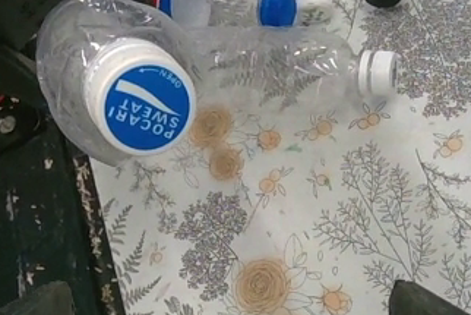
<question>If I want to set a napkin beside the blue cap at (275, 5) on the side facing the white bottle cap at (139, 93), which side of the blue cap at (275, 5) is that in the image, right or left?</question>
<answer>Left.</answer>
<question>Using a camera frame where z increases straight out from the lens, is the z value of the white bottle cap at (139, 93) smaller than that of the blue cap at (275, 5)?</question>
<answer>Yes.</answer>
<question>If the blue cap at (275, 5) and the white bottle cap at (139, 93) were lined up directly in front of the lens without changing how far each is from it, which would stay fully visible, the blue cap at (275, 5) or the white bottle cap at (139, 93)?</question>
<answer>The white bottle cap.</answer>
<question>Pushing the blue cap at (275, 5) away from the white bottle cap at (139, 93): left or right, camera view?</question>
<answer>Right.</answer>
